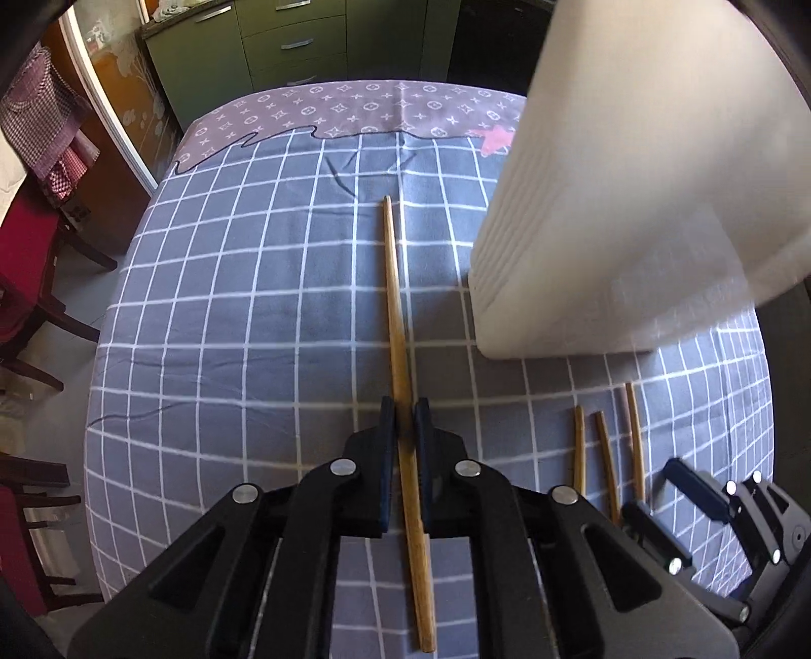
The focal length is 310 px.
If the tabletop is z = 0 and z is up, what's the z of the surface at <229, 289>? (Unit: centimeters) 0.0 cm
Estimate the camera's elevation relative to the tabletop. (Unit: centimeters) 13.3 cm
